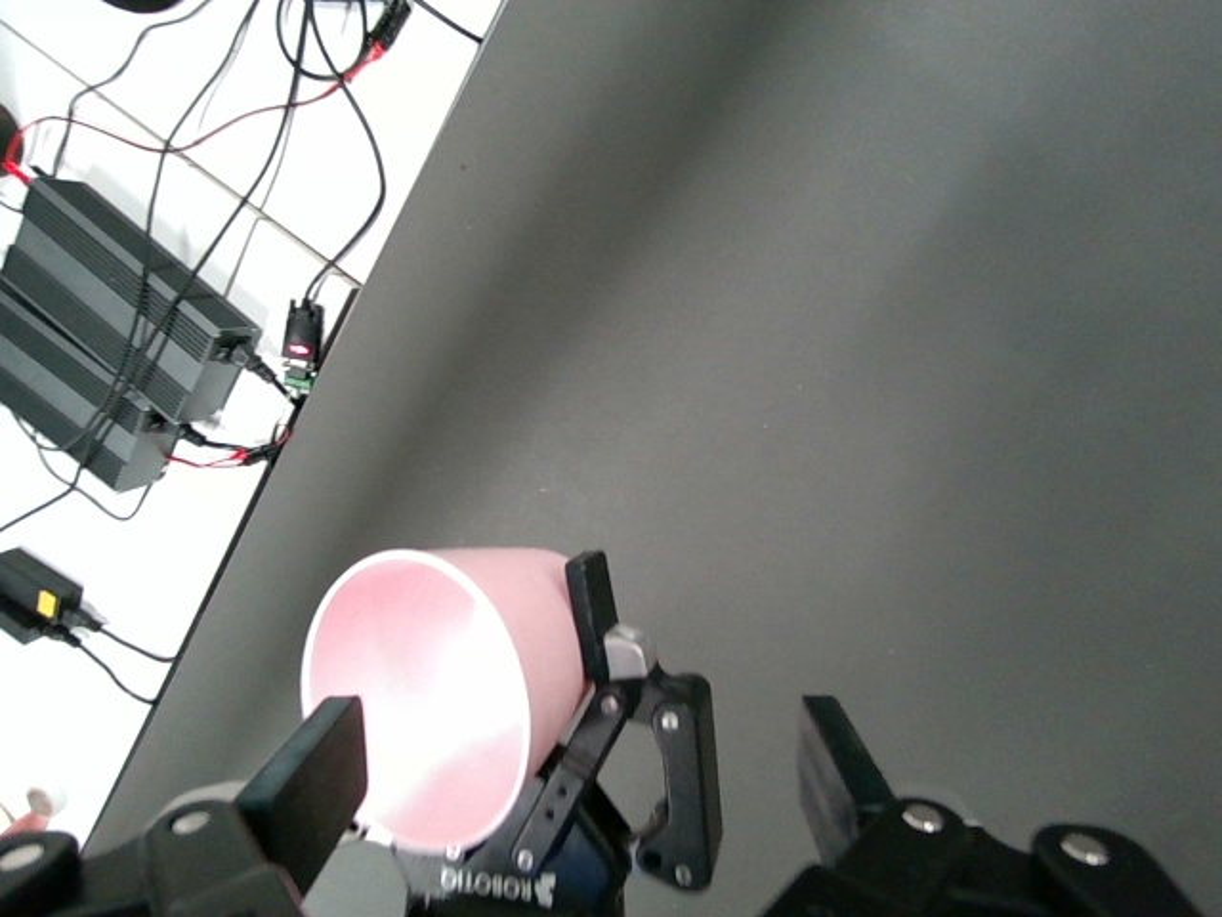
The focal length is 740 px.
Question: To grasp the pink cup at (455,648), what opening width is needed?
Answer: 8.6 cm

